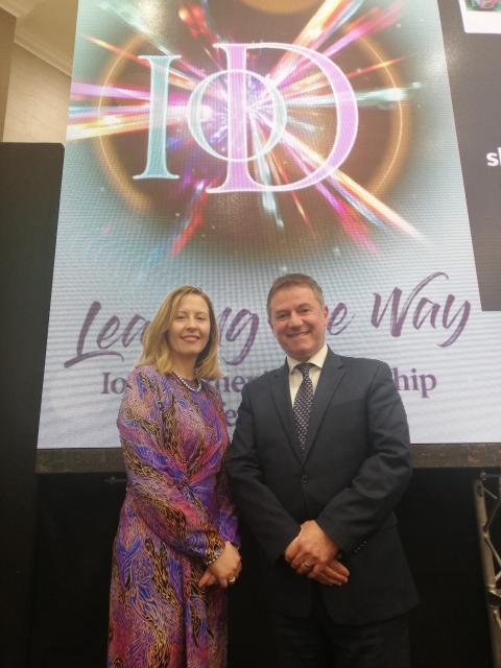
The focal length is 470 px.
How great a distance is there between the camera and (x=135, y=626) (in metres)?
1.29

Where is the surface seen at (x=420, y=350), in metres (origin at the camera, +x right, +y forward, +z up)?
(0.72, 2.00, -0.07)

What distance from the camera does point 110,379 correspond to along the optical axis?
1.99 m

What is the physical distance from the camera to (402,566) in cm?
138

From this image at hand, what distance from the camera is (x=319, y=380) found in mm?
1506

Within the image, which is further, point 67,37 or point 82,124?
point 67,37

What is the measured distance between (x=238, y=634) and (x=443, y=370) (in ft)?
4.65

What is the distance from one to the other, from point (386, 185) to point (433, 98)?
1.85 ft

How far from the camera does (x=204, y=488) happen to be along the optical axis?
143cm

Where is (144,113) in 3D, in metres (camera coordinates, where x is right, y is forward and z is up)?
(-0.53, 2.35, 1.10)

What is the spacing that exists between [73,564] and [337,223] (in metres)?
1.90

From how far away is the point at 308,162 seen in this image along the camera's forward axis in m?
2.27

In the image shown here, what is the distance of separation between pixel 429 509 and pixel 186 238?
163cm

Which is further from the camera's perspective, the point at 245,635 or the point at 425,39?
the point at 425,39

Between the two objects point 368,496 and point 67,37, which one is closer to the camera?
point 368,496

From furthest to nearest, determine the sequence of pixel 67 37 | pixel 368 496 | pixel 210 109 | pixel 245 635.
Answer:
1. pixel 67 37
2. pixel 210 109
3. pixel 245 635
4. pixel 368 496

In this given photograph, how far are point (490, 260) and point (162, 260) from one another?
1.47 m

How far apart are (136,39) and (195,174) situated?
0.87 meters

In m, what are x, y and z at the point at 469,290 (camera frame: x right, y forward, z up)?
(0.96, 2.08, 0.19)

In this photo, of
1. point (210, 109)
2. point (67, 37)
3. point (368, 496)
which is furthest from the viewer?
point (67, 37)

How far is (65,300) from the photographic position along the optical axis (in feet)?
6.79

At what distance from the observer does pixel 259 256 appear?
2.12 m

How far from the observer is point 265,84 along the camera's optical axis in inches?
94.4
